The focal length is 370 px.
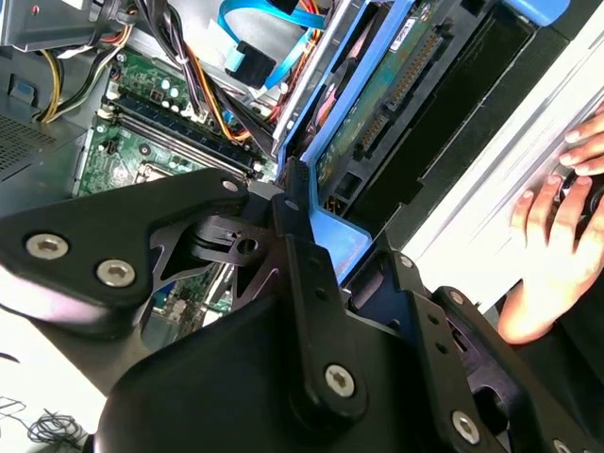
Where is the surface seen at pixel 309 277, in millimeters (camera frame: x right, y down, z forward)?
(2, 12, 83)

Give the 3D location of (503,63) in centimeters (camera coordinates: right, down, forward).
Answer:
(10.1, -8.0, 18.5)

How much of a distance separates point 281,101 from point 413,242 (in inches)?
9.84

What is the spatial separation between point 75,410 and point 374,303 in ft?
0.277

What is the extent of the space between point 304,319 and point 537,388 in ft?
0.215

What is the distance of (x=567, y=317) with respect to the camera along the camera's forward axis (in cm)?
52.0

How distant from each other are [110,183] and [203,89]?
0.170 m

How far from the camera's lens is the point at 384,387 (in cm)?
7.5

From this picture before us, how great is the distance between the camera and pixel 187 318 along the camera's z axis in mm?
440

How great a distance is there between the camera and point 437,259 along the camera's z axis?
1.509ft

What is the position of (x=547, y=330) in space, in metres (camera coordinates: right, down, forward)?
(0.354, 0.153, 0.530)

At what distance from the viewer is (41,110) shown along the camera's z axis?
1.155ft

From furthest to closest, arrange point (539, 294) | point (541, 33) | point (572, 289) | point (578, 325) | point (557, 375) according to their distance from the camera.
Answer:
point (557, 375)
point (578, 325)
point (539, 294)
point (572, 289)
point (541, 33)

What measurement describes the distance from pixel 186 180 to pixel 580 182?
0.413 meters

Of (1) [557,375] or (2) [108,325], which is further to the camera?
(1) [557,375]

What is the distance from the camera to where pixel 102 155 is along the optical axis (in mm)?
375

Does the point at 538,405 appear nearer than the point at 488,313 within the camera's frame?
Yes

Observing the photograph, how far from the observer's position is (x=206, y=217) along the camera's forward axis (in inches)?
3.92

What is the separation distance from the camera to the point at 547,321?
486 mm

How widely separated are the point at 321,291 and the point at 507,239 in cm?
44.0

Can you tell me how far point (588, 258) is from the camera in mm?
369

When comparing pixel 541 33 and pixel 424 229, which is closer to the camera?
pixel 541 33

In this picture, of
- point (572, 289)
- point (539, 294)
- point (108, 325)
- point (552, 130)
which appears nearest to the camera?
point (108, 325)
